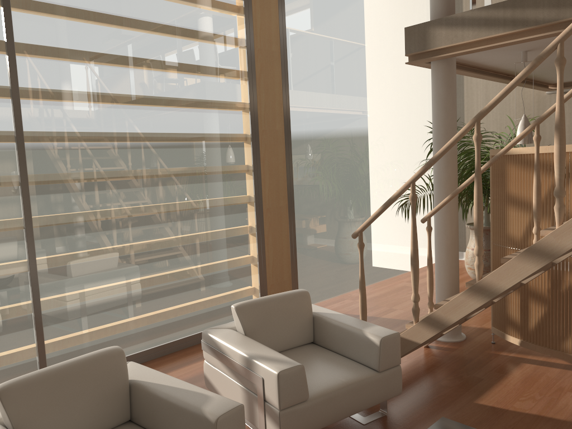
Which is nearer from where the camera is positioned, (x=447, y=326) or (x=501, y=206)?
(x=447, y=326)

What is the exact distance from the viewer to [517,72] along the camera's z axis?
5394mm

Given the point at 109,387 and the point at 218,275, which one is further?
the point at 218,275

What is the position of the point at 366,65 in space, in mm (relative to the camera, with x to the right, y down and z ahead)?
(1012, -1874, 6211)

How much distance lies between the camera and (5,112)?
3.40m

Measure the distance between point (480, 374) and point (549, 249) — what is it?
148 cm

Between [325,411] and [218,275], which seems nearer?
[325,411]

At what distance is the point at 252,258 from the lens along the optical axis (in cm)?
498

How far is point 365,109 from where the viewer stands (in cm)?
623

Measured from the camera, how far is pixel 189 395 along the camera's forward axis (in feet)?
7.36

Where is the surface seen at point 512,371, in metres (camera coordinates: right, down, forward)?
(1.67, 1.16, 3.66)

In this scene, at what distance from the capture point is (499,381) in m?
3.51

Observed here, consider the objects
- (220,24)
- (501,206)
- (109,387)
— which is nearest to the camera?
(109,387)

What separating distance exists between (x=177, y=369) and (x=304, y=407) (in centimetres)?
175

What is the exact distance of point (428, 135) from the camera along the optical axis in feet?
24.0

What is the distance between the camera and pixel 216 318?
470cm

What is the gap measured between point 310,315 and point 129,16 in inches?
108

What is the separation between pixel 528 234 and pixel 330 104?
2.80 meters

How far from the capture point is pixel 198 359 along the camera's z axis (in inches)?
165

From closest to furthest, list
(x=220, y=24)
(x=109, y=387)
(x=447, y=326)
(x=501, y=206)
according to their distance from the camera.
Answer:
(x=109, y=387) < (x=447, y=326) < (x=501, y=206) < (x=220, y=24)

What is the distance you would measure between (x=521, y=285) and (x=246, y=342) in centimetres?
206

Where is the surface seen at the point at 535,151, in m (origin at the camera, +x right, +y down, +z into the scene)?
(1.73, -0.44, 3.43)

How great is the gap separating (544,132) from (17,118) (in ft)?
20.6
